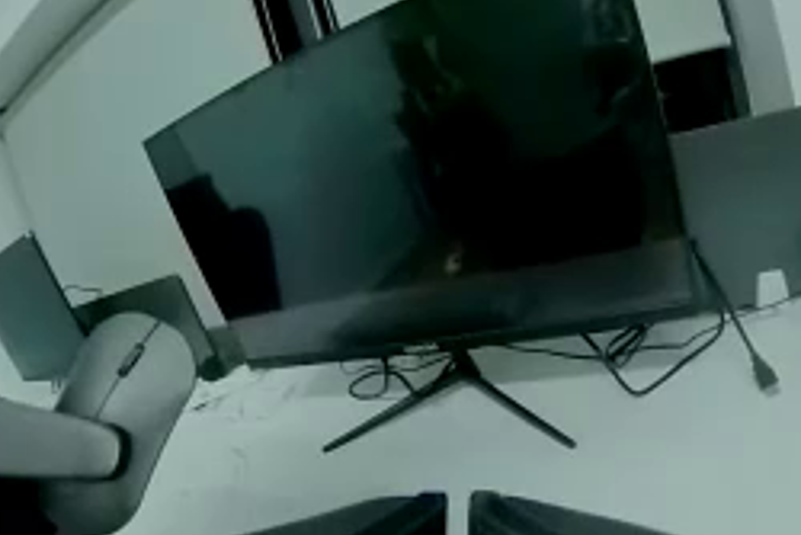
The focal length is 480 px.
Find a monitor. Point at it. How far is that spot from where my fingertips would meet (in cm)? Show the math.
Where the fingertips would meet: pixel (435, 499), depth ≈ 10.7 cm
Monitor: pixel (456, 174), depth ≈ 45.9 cm
Forward = object depth − fingertip depth = 45.9 − 10.7 = 35.2 cm
Right of the fingertips ≈ -0.2 cm
Down from the fingertips ≈ -14.5 cm
Straight-line distance = √(forward² + right² + down²) = √(35.2² + (-0.2)² + (-14.5)²) = 38.1 cm
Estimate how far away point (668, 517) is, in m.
0.35
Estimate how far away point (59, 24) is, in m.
1.00
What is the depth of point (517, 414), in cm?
55.2
